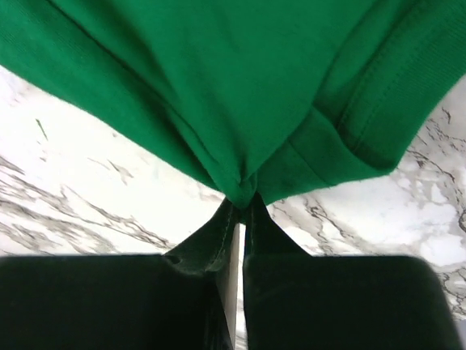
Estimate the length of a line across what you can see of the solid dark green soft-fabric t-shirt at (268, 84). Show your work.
Real span ≈ 15.3 cm
Edges: (34, 84), (453, 84)
Apparent span = 453 - 34 = 419 px
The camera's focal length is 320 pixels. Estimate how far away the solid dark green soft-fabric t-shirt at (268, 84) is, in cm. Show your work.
Distance from the camera = focal length × real span / apparent span = 320 × 15.3 / 419 = 11.7 cm
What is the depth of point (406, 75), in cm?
10.2
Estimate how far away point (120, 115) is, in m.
0.12
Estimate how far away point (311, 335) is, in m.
0.03
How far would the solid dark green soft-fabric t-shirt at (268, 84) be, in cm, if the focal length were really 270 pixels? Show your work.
Distance from the camera = focal length × real span / apparent span = 270 × 15.3 / 419 = 9.9 cm
